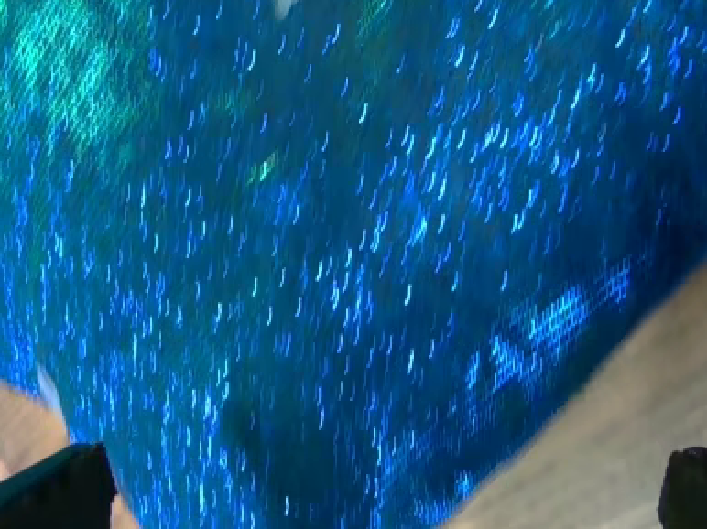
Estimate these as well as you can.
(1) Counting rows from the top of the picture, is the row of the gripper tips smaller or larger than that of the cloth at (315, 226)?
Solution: The row number is larger for the gripper tips.
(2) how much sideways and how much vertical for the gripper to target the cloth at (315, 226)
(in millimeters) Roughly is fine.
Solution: Correction is 20 mm to the left and 11 mm up.
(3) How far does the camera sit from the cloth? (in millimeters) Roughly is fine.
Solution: I'd estimate 165 mm.
